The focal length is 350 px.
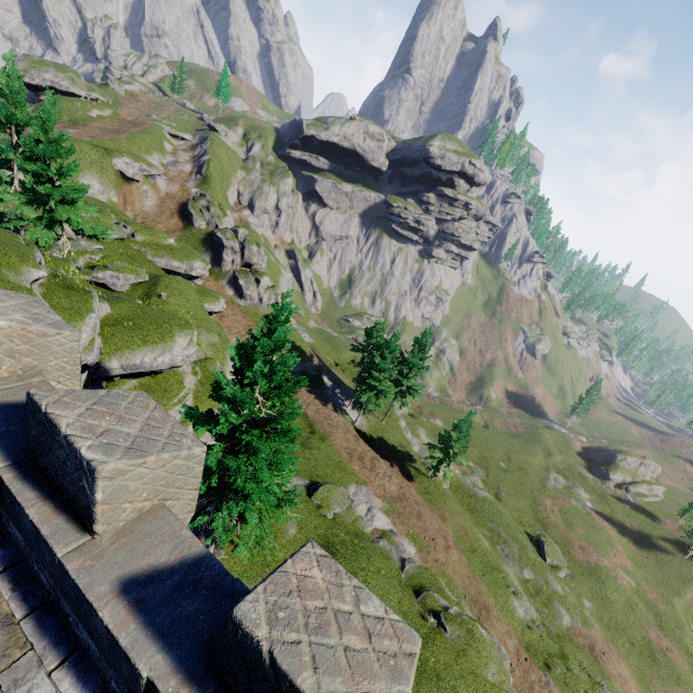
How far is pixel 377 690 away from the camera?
246cm

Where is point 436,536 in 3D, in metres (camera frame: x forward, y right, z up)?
(32.66, 8.52, -17.91)

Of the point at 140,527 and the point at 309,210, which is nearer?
the point at 140,527

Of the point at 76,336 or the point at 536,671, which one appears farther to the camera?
the point at 536,671

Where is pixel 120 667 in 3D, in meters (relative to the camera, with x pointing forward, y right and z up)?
(2.91, -1.90, -2.70)

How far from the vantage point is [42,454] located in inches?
143

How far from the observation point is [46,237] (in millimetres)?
19672

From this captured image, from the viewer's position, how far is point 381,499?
33438mm

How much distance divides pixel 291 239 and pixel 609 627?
3032 inches

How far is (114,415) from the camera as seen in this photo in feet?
12.5

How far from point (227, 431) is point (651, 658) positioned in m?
49.7

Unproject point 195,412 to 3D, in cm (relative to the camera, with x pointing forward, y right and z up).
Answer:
(1341, -584, -253)

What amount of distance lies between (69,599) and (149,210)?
191 ft

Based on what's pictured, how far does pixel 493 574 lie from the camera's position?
32.4 m

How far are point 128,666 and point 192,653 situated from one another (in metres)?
0.48

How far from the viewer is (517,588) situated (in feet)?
107

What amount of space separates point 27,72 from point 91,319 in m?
74.8

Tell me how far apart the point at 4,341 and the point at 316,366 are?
4172 cm

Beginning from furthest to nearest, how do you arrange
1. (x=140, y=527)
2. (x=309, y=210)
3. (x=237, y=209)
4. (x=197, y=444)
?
(x=309, y=210)
(x=237, y=209)
(x=197, y=444)
(x=140, y=527)

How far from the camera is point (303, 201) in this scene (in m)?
79.6

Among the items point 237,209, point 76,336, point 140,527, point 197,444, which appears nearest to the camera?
point 140,527

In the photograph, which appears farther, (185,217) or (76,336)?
(185,217)

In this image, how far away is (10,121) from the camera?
76.3 ft
